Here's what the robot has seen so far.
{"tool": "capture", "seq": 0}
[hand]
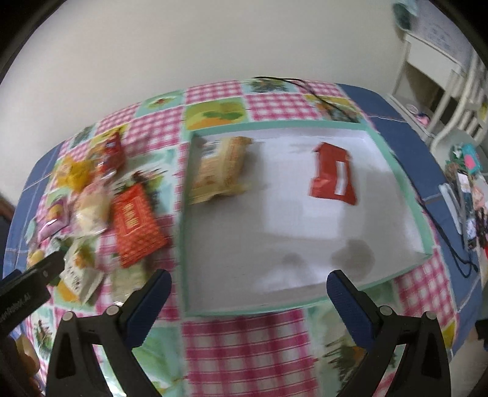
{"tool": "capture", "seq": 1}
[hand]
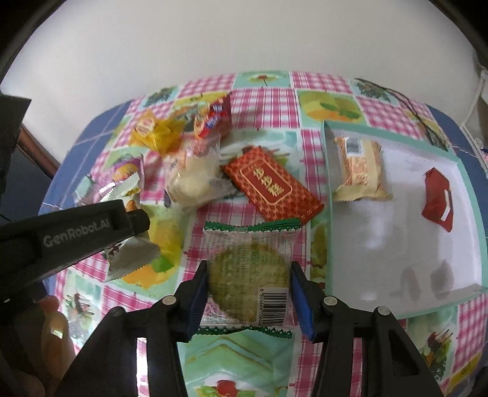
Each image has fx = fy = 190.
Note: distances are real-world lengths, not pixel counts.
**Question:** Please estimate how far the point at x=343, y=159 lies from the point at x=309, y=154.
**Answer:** The actual distance between the point at x=343, y=159 and the point at x=309, y=154 is close to 4.9 centimeters.

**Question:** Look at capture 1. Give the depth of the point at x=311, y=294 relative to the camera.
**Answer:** The camera depth at the point at x=311, y=294 is 8.1 centimeters.

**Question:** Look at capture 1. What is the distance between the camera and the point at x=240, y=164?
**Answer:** The camera is separated from the point at x=240, y=164 by 21.8 centimeters.

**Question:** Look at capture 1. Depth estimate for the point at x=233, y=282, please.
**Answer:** In camera coordinates, the point at x=233, y=282 has a depth of 10.5 centimeters.

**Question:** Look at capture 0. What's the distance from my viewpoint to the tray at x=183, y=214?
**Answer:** In camera coordinates, the tray at x=183, y=214 has a depth of 18.5 centimeters.

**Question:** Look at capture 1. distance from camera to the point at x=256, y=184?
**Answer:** The camera depth at the point at x=256, y=184 is 20.4 centimeters.

